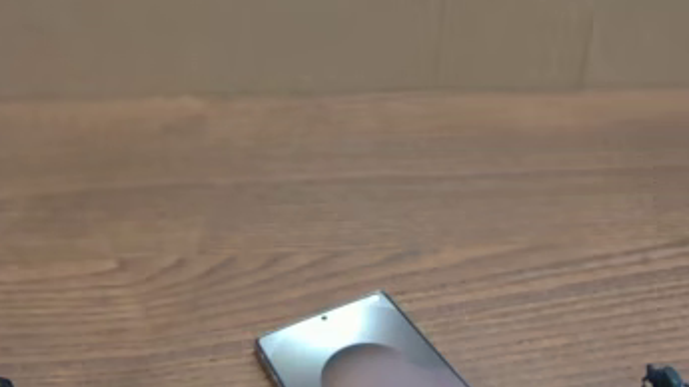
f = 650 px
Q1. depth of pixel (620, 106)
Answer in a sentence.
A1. The distance between the camera and pixel (620, 106) comes out to 60.8 cm.

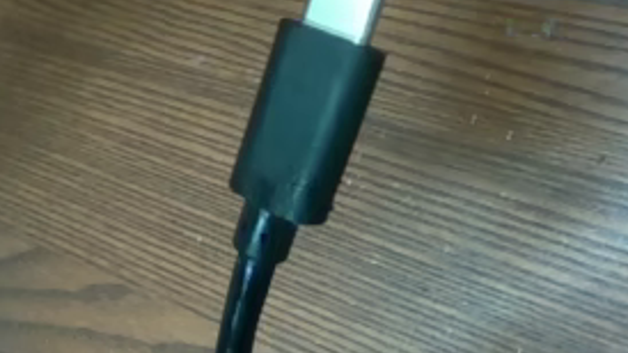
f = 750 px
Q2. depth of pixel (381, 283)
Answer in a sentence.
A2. The distance between the camera and pixel (381, 283) comes out to 26.1 cm.

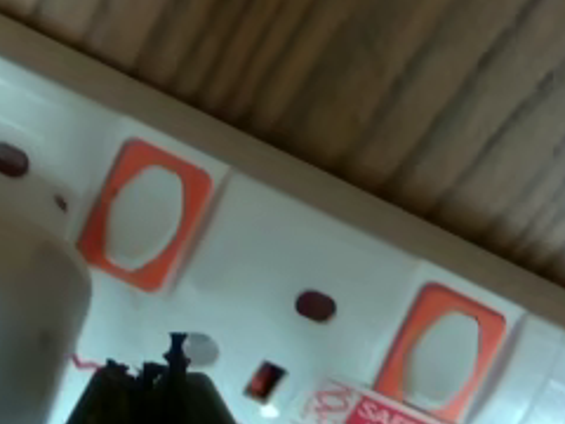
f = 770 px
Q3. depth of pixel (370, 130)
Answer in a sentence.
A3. The distance between the camera and pixel (370, 130) comes out to 13.7 cm.

